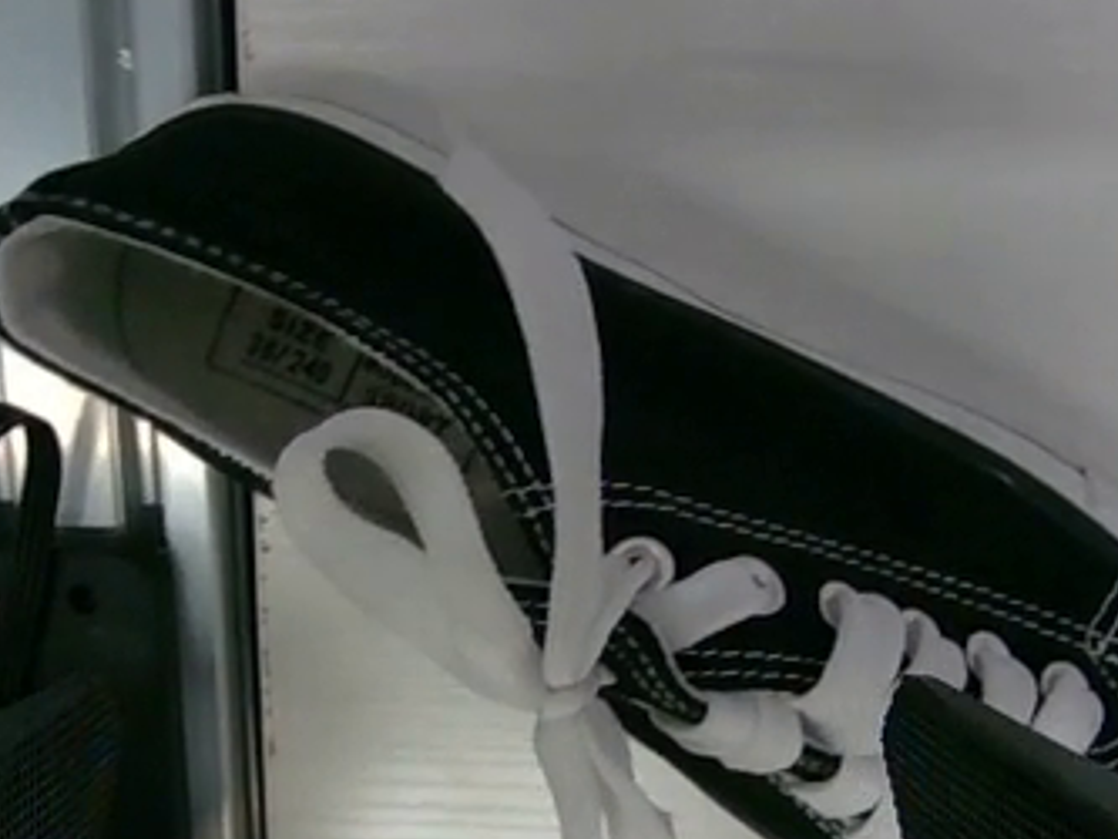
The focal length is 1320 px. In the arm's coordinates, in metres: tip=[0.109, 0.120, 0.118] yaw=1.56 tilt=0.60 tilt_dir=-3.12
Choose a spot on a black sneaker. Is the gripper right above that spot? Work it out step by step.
Black sneaker: at (663, 535)
Where the gripper would land: (501, 671)
Offset right in the image ≈ 0.022 m
Offset up in the image ≈ 0.011 m
Image right, in the arm's axes = (cos(yaw), sin(yaw)) = (cos(1.56), sin(1.56)) = (0.011, 1.000)
Image up, in the arm's axes = (-sin(yaw), cos(yaw)) = (-1.000, 0.011)
Move = offset right × image right + offset up × image up = 0.022 × (0.011, 1.000) + 0.011 × (-1.000, 0.011) = (-0.011, 0.022) m
Target = tip + move = (0.109, 0.120) + (-0.011, 0.022) = (0.098, 0.142) m
Distance to move = √((-0.011)² + 0.022²) = 0.025 m
Lined up (within 0.02 m)? 0.025 ≥ 0.02, so no
